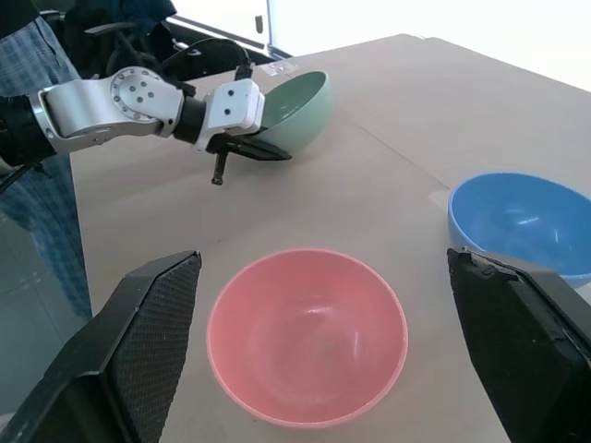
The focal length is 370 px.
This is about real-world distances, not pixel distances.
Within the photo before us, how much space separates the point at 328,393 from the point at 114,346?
0.731 ft

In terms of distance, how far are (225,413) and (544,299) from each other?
0.229m

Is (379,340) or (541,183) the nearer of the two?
(379,340)

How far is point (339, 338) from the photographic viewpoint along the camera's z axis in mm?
280

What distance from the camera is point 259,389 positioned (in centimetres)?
24.4

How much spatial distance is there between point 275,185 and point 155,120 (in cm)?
14.6

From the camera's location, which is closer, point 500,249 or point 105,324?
point 105,324

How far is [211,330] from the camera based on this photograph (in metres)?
0.246

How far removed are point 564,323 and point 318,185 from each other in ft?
1.206

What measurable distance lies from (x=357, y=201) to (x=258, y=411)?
0.832 feet

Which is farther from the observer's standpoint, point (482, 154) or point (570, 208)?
point (482, 154)

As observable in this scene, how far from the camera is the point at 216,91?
0.366m

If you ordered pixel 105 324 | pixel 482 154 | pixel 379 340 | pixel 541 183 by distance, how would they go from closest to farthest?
pixel 105 324
pixel 379 340
pixel 541 183
pixel 482 154

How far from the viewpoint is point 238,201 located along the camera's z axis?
405 millimetres

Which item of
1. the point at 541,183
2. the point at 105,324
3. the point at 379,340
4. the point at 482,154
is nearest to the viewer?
the point at 105,324

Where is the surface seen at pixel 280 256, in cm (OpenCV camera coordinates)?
(-0.8, 2.7, 28.7)

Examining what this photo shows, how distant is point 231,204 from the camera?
401 millimetres

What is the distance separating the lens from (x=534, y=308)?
0.214ft

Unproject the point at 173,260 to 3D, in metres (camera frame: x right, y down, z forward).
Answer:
(-0.029, 0.010, 0.089)

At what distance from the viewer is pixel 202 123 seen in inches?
14.74

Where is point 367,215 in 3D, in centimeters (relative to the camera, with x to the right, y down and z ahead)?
(8.1, -0.6, 38.9)

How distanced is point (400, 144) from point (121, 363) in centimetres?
47.9

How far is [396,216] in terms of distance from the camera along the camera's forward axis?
1.263ft
